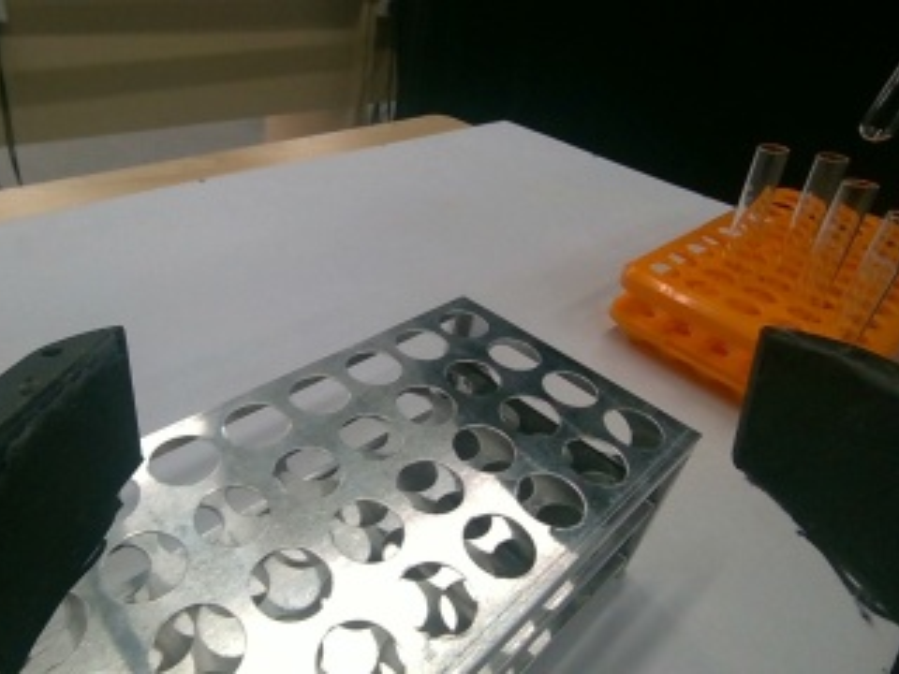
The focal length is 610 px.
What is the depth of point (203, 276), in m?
0.380
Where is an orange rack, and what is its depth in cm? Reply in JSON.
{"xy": [700, 301], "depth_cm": 31.6}
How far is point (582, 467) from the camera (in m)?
0.178
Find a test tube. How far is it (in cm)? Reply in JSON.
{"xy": [855, 192], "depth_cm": 28.9}
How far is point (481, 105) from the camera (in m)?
1.549
